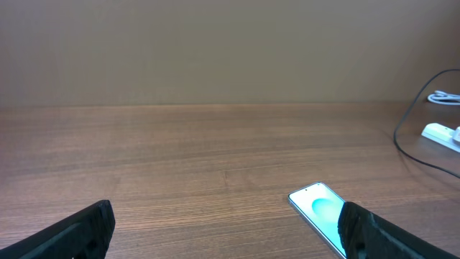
Query: Depth reading at the phone?
Result: 32.6cm.
Query: How far laterally do the gripper fingers have to travel to be aligned with the phone?
Result: Right: 12.2cm.
